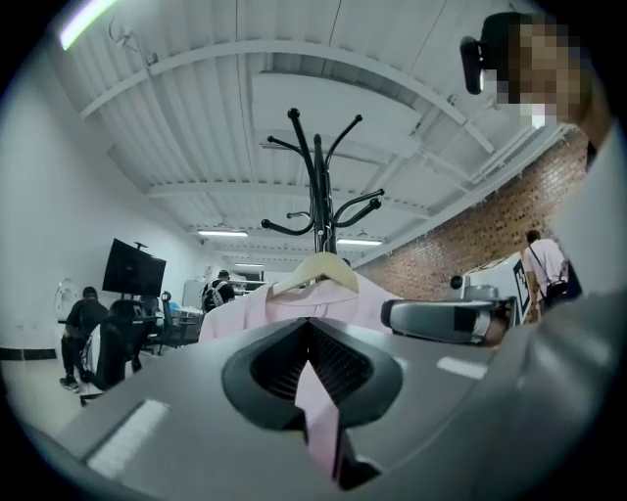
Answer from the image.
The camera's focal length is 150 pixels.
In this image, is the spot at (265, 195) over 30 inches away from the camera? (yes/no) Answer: yes
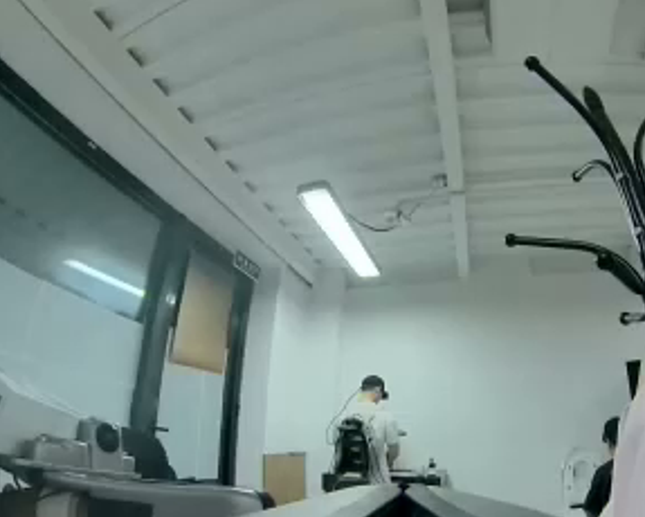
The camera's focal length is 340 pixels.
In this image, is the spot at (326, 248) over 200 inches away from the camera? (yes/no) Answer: no
